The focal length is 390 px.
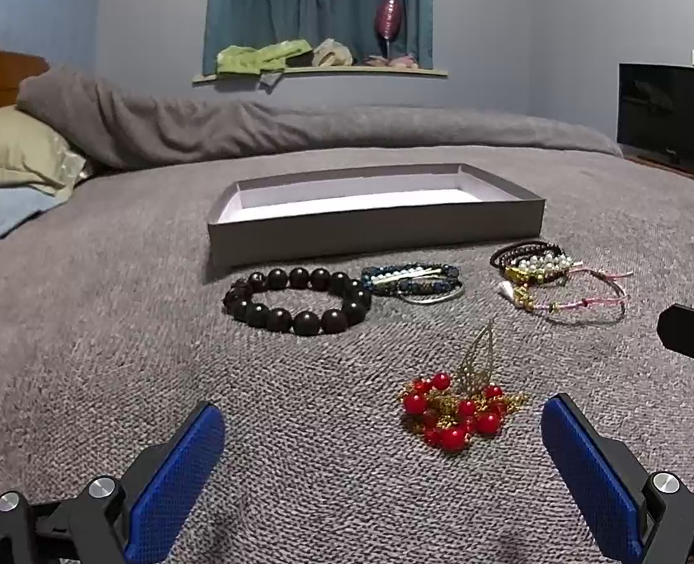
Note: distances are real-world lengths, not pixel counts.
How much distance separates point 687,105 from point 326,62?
2.087 metres

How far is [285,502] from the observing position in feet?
0.414

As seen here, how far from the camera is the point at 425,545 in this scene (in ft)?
0.368

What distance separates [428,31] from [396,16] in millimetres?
449

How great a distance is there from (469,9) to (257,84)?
60.33 inches

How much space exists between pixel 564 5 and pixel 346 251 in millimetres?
2747

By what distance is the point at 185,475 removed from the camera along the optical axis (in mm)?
82

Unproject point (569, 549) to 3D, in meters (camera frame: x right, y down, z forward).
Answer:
(0.078, 0.097, 0.099)

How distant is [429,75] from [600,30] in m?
1.179

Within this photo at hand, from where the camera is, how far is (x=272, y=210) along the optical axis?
43.8 cm

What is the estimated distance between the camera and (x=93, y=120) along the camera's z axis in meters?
0.821

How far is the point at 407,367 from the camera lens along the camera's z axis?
6.96 inches

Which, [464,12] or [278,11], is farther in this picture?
[278,11]

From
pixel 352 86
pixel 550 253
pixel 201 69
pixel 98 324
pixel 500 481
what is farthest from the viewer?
pixel 352 86

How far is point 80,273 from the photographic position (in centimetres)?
30.6

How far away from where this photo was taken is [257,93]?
214.0 cm

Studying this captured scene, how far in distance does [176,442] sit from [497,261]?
0.257m

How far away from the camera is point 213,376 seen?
0.171 m

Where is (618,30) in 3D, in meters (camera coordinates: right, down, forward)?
(1.490, -1.461, 1.477)

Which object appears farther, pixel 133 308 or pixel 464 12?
pixel 464 12

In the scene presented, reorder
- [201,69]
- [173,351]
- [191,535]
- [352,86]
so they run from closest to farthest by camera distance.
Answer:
[191,535] < [173,351] < [201,69] < [352,86]

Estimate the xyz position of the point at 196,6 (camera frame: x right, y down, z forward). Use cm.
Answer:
(-94.5, -164.2, 179.1)
